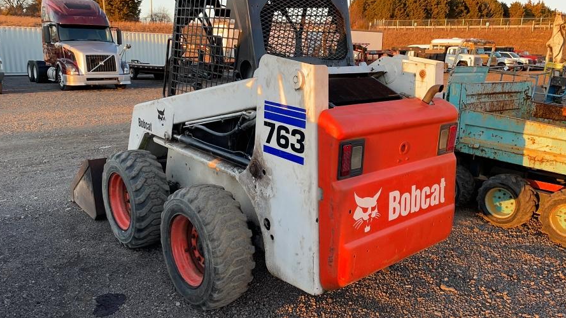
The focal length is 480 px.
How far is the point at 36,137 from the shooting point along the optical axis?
29.9 feet

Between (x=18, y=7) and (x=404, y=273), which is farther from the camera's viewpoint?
(x=18, y=7)

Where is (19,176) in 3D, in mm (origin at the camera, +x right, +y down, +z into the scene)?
(-3526, 236, 6501)

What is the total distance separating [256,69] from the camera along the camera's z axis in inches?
122

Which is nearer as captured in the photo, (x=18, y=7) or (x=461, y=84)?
(x=461, y=84)

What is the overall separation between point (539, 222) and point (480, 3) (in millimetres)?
73318

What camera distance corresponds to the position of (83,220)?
16.2 feet

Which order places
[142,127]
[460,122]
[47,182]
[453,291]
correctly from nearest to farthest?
1. [453,291]
2. [142,127]
3. [460,122]
4. [47,182]

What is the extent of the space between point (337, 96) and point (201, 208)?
113 centimetres

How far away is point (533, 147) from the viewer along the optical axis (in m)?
4.63

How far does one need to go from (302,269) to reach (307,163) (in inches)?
25.2

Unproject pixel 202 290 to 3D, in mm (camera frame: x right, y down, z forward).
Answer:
(-521, 855, 3110)

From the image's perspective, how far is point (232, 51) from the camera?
11.3ft

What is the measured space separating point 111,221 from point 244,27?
2.23 meters

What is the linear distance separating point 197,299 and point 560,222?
11.4 feet

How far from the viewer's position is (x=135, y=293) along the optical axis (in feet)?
11.5

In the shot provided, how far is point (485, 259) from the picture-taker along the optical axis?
416cm

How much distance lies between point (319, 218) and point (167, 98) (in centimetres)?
191

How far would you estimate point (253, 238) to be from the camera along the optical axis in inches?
134

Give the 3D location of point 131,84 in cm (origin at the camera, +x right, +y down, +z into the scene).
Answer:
(-652, -322, 2082)

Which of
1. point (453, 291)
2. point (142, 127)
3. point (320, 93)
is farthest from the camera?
point (142, 127)

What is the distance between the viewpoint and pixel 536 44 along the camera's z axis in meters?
46.7

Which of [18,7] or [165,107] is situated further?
[18,7]
